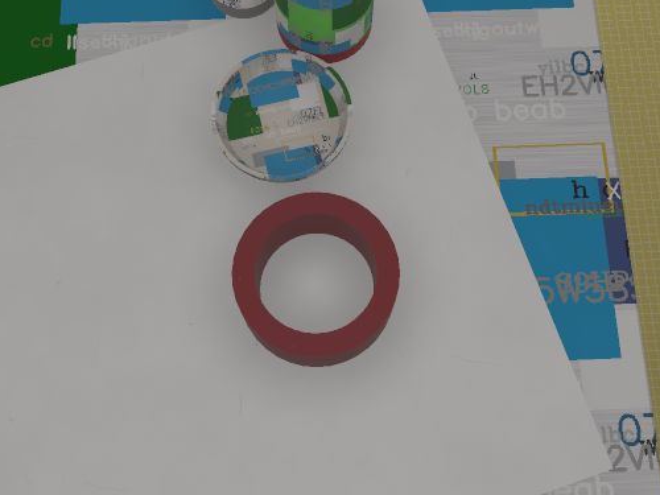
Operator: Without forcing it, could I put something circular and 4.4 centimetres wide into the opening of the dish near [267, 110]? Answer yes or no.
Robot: yes
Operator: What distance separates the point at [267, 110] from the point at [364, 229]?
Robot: ~12.6 centimetres
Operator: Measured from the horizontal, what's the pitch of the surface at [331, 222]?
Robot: ~89 deg
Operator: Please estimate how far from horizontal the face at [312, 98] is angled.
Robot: ~0 deg
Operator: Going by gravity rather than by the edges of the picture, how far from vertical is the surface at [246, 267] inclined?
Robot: ~90 deg
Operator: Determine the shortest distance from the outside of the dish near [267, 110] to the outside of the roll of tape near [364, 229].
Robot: ~1.9 centimetres
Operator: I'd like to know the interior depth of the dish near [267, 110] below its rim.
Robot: ~1.7 centimetres
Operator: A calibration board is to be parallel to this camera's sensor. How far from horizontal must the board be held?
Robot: ~14 deg
